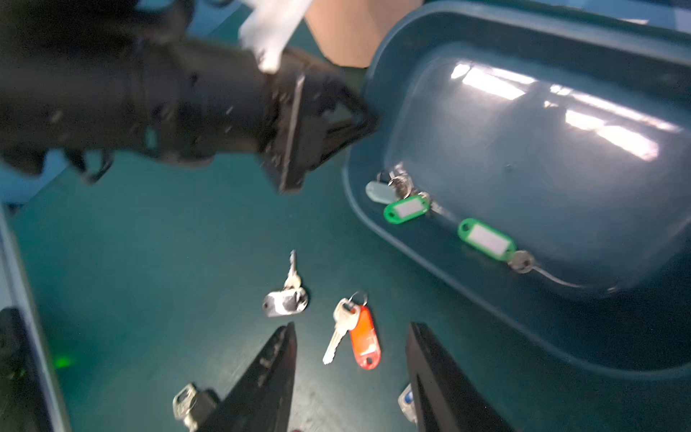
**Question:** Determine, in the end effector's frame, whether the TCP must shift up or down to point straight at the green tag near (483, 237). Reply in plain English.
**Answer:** For pointing at the green tag near (483, 237), the required vertical shift in the gripper's frame is down.

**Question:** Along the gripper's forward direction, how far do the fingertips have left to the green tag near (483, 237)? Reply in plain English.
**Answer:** About 12.3 centimeters, forward only.

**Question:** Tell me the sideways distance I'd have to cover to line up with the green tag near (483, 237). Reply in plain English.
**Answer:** Roughly 11.9 centimeters right for the green tag near (483, 237).

